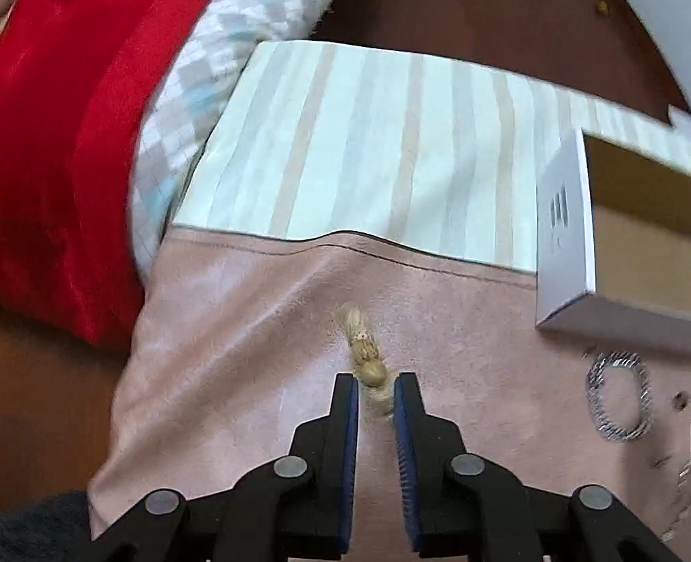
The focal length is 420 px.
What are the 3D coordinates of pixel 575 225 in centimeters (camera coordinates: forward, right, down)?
(21.7, 13.4, -3.2)

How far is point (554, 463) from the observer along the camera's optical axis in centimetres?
21.9

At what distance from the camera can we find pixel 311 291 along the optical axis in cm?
24.7

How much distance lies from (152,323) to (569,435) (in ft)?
0.910

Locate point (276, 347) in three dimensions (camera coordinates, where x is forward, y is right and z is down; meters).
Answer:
(0.237, -0.040, 0.038)

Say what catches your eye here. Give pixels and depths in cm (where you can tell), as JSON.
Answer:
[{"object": "striped cloth", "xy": [367, 141], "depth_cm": 30.3}, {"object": "tan braided rope bracelet", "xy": [367, 359]}, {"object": "silver chain bracelet", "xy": [620, 396]}, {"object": "pink mat", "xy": [245, 359], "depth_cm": 23.4}]

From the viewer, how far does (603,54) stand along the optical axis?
3.435ft

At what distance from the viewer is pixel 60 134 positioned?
23.9 centimetres

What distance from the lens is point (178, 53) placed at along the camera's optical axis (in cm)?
28.3

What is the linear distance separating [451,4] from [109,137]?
1.248 metres

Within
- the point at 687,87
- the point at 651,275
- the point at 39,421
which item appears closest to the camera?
the point at 651,275

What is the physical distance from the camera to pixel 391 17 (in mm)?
1038

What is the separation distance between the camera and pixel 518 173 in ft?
0.968

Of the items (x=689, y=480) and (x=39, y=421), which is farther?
(x=39, y=421)

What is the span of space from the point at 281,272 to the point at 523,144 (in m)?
0.217

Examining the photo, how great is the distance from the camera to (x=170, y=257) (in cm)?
26.5

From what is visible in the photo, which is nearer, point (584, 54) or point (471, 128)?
point (471, 128)

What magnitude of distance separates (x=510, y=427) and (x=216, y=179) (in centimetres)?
25.9
